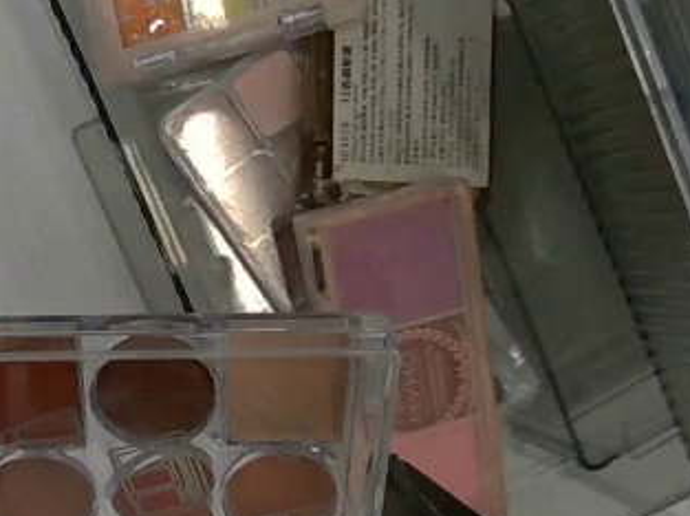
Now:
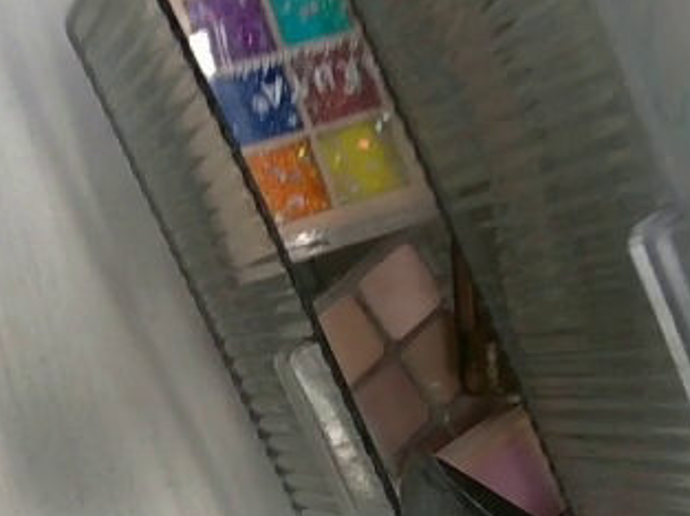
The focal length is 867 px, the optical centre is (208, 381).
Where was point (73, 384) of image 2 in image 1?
hidden
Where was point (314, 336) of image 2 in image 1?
moved
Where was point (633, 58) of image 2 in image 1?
out of view
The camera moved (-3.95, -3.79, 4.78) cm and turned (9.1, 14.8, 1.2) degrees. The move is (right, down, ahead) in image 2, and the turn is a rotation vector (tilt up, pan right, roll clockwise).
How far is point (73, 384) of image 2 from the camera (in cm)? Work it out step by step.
Same point in image 1: hidden, so can't triangulate
Depth by eye ~ 25.7 cm
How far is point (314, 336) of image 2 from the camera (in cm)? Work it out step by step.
Same point in image 1: it moved, so can't triangulate
Depth by eye ~ 18.9 cm
